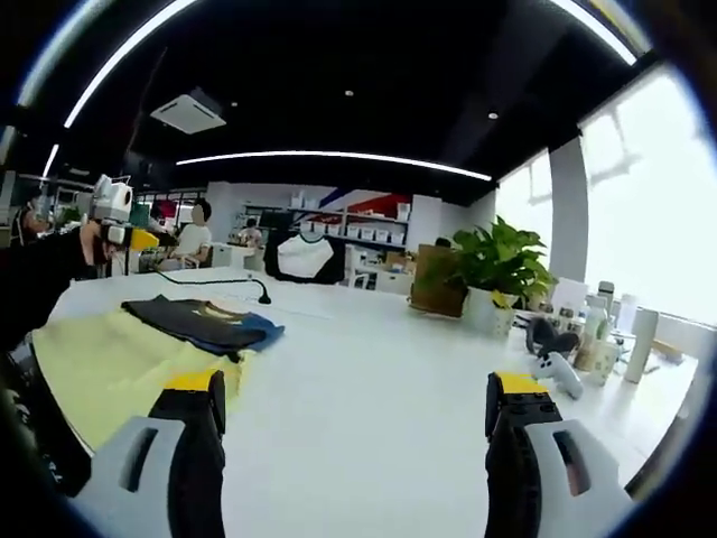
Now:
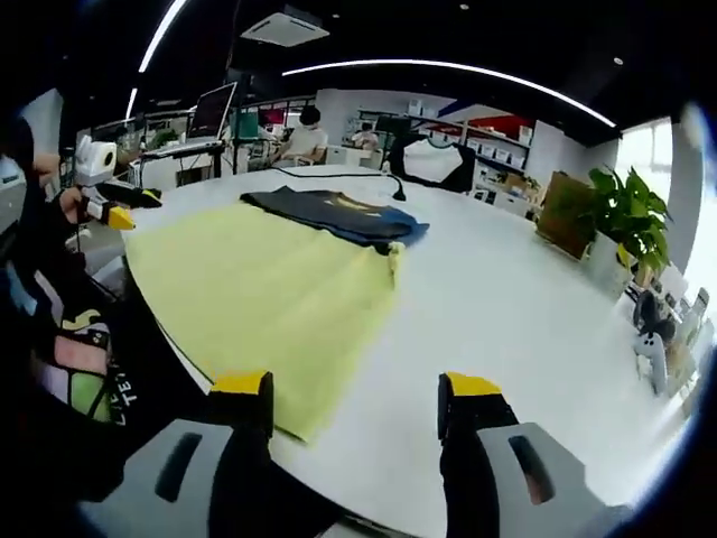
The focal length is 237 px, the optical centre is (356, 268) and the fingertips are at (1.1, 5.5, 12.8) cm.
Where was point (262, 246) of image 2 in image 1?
[135, 357]
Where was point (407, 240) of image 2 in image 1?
[259, 346]
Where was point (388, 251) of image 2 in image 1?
[238, 359]
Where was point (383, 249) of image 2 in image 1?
[235, 357]
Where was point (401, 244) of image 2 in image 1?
[250, 352]
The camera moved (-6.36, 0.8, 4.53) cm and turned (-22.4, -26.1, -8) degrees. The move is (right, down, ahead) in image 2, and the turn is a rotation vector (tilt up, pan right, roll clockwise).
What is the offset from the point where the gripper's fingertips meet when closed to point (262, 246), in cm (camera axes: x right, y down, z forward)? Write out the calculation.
Same point in image 1: (135, 357)
Lens distortion: too large to triangulate
Depth ≈ 27.9 cm
Right of the camera ≈ -11.7 cm
Down from the camera ≈ -2.8 cm
Offset = (right, down, depth) - fingertips = (-11.7, -2.8, 27.9) - (1.1, 5.5, 12.8) = (-12.8, -8.3, 15.1) cm
Is that point where the fingertips would close? no
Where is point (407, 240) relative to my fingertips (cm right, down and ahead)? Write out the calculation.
Same point in image 1: (259, 346)
Lens distortion: too large to triangulate
Depth ≈ 34.4 cm
Right of the camera ≈ 7.6 cm
Down from the camera ≈ -4.1 cm
Offset = (right, down, depth) - fingertips = (7.6, -4.1, 34.4) - (1.1, 5.5, 12.8) = (6.5, -9.6, 21.6) cm
Is that point where the fingertips would close? no
